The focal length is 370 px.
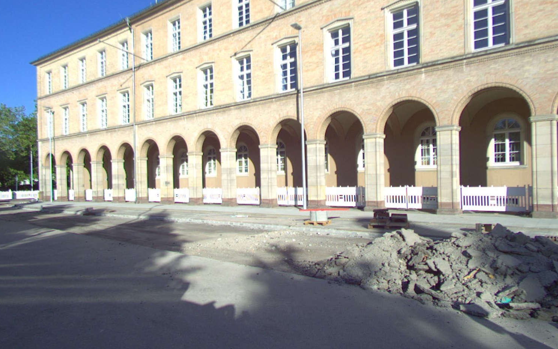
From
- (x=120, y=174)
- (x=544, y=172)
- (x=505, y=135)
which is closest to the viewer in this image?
(x=544, y=172)

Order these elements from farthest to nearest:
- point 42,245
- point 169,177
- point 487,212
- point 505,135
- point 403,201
point 169,177, point 505,135, point 403,201, point 487,212, point 42,245

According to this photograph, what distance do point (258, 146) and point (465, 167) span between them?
1015 centimetres

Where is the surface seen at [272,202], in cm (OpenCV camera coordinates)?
(-39, 145, 2037)

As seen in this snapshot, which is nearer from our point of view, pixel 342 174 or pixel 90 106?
pixel 342 174

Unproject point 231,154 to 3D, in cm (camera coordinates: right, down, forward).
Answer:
(-287, -114, 2235)

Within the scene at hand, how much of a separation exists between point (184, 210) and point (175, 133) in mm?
6294

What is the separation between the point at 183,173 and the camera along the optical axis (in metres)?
30.1

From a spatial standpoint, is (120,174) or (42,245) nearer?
(42,245)

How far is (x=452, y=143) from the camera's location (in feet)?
48.8

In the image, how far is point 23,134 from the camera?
161 ft

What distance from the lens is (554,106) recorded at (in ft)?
42.6

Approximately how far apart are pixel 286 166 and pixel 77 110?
69.0 ft

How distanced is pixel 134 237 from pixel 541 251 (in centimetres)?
1103

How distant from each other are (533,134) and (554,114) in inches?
131

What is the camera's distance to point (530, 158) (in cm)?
1600

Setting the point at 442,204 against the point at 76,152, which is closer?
the point at 442,204

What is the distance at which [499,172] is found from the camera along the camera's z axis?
16.7 meters

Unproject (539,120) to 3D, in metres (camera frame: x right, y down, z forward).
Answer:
(8.80, -1.78, 13.20)

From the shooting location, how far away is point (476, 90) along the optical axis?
14526 millimetres

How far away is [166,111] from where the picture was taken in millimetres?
25611

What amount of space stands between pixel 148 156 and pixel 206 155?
22.8 ft

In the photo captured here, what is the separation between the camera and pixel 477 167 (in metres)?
17.2
